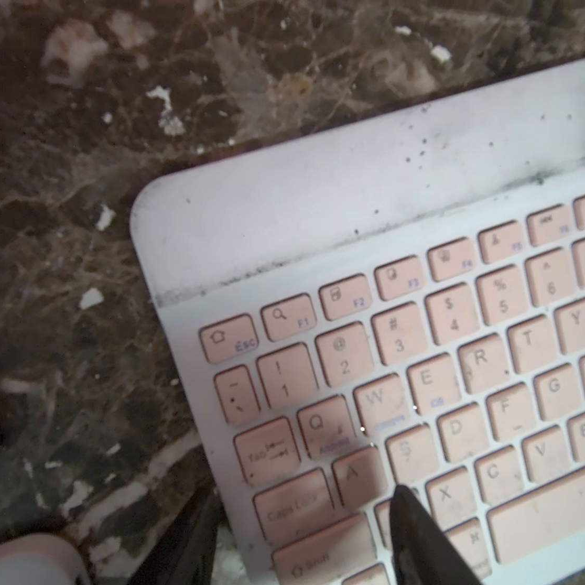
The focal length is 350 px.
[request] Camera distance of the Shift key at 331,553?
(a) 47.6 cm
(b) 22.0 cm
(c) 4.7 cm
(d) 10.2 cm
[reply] (d)
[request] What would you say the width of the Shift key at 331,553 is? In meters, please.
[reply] 0.014 m
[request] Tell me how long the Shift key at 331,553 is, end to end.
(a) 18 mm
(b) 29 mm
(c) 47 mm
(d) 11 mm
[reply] (b)
